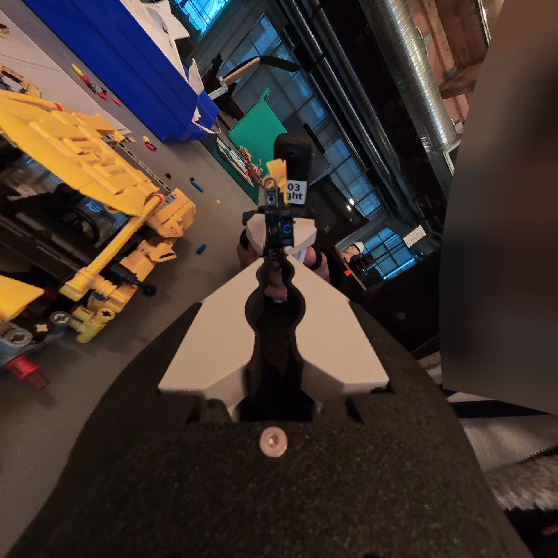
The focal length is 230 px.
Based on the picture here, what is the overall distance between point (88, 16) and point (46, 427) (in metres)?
0.52

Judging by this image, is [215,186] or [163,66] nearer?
[163,66]

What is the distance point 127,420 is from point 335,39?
589.5cm

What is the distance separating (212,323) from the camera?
0.09 m

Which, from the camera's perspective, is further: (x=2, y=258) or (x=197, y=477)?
(x=2, y=258)

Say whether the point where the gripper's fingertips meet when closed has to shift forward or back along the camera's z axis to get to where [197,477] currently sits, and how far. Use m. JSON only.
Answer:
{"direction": "back", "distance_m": 0.108}

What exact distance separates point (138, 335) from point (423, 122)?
425.8 centimetres

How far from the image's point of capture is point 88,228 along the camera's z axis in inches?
5.25

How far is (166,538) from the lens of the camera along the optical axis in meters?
0.04

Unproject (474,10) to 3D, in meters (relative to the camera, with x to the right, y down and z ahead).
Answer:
(2.135, -2.929, 2.558)

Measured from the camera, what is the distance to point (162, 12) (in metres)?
0.46

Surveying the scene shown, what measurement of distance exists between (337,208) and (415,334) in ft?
3.74

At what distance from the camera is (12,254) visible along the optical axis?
0.09 m

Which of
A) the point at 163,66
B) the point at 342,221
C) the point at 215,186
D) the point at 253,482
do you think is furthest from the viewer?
the point at 342,221

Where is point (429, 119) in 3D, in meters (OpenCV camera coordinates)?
(1.976, -2.090, 3.070)

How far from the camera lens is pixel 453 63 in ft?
10.42

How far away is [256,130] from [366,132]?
15.907 ft

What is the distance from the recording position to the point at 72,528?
39 millimetres

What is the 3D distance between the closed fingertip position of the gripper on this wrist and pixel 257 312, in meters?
0.06

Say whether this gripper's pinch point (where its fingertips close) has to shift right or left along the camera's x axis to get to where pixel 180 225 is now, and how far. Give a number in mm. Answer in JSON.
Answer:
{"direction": "left", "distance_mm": 86}

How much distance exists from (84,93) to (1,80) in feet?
0.43

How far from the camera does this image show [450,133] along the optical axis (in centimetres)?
312.0

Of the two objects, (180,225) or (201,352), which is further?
(180,225)

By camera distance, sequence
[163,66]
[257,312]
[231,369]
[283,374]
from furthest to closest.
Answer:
[163,66]
[283,374]
[257,312]
[231,369]

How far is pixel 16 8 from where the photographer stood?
0.972 feet

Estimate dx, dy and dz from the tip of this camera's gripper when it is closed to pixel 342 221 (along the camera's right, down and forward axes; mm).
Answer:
(356, -309, 1161)

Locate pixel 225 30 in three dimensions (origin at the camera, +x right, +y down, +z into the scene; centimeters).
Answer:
(-114.2, -526.2, 496.0)
